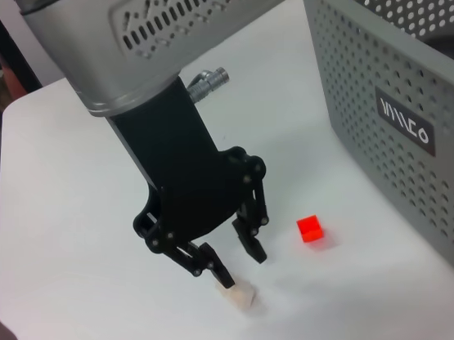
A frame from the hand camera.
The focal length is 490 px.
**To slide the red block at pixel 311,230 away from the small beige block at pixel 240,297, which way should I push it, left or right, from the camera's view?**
Right

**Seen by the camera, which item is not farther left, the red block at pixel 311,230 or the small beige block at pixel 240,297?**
The red block

